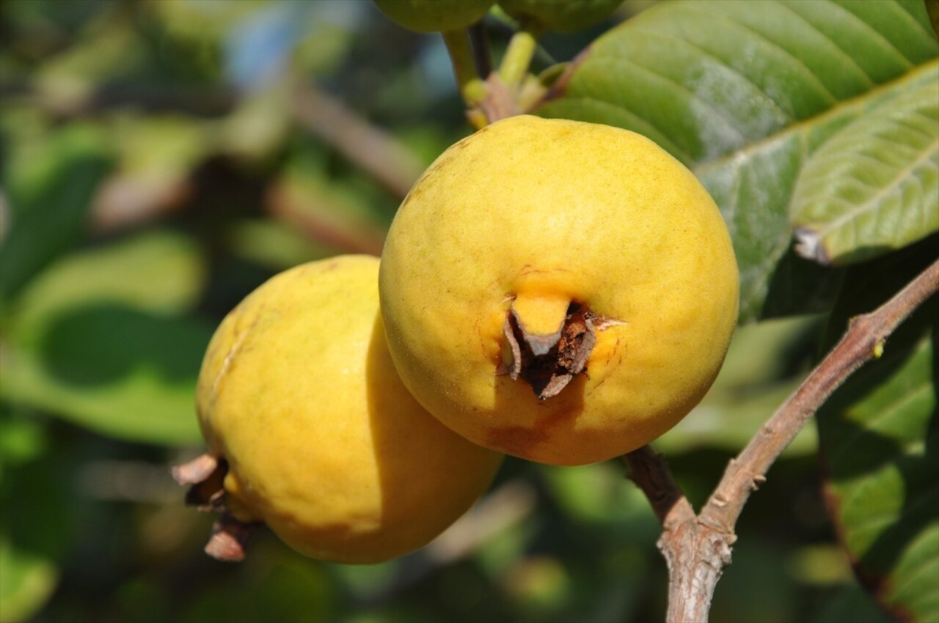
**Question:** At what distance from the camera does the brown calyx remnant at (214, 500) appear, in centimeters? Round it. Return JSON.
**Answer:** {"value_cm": 29}

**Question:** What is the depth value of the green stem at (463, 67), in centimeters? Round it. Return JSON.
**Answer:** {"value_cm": 28}

